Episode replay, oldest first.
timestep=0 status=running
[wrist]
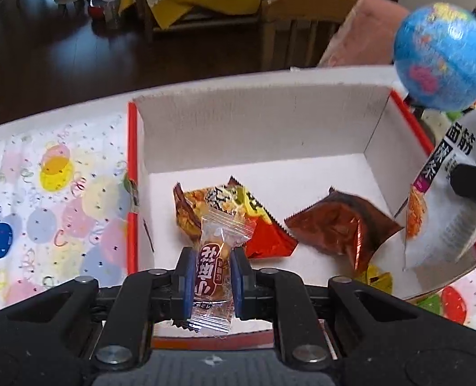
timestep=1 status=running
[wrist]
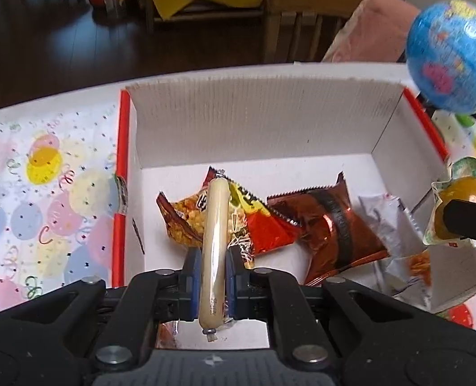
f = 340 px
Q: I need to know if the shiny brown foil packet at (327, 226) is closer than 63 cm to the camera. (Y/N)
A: Y
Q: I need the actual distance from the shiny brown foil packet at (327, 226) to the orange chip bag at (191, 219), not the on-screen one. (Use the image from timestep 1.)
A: roughly 10.7 cm
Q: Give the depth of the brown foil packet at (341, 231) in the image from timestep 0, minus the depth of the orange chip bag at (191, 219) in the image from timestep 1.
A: 4.5 cm
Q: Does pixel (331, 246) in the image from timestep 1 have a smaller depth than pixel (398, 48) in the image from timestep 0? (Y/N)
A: Y
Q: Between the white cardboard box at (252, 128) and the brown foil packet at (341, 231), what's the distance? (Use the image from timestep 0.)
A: roughly 13.9 cm
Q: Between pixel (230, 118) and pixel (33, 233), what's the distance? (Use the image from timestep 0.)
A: roughly 24.3 cm
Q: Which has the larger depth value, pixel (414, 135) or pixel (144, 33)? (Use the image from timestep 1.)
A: pixel (144, 33)
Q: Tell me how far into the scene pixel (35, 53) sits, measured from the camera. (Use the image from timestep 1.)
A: roughly 166.4 cm
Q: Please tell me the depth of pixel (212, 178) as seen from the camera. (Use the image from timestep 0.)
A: roughly 37.0 cm
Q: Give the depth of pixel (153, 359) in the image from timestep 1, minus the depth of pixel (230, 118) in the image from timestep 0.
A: -26.7 cm
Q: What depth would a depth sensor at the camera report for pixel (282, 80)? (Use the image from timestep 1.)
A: roughly 28.2 cm
